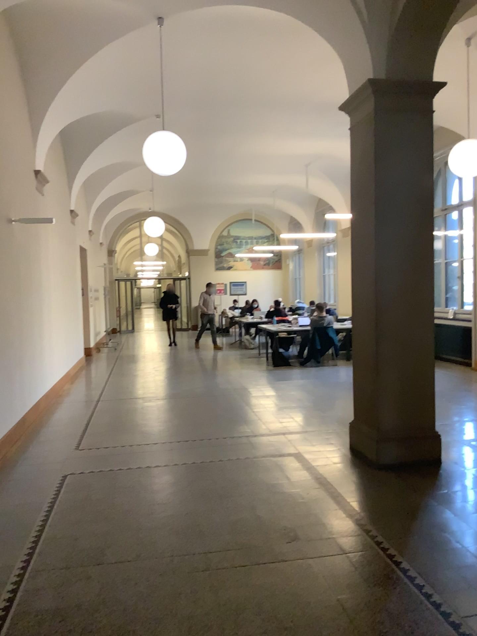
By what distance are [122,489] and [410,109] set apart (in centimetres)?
392

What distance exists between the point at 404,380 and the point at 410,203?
151cm

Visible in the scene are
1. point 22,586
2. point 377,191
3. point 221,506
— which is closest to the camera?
point 22,586

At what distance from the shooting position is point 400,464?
4508 mm

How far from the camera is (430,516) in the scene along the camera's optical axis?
3.51 m

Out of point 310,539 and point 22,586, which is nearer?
point 22,586

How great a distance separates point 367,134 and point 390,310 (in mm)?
1560

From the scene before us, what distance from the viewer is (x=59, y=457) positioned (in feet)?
16.2

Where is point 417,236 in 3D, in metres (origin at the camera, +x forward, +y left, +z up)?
(4.51, -1.54, 0.64)

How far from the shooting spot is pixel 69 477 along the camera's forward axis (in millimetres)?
4414

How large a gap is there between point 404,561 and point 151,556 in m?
1.45

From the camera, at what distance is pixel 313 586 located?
8.96 ft

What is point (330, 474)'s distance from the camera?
4.35 m

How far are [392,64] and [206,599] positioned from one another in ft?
13.8

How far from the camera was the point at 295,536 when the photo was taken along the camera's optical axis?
327 centimetres

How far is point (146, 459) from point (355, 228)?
9.38 feet

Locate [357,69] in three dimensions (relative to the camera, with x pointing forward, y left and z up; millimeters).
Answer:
(4773, -1090, 2187)

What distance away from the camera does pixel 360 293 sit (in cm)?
484

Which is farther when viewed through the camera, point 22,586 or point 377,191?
point 377,191

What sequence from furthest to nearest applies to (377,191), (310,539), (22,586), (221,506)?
(377,191) > (221,506) > (310,539) > (22,586)

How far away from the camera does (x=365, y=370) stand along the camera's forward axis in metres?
4.87

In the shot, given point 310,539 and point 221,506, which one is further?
point 221,506

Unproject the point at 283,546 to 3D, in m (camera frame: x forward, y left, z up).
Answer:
(3.15, -0.27, -1.41)
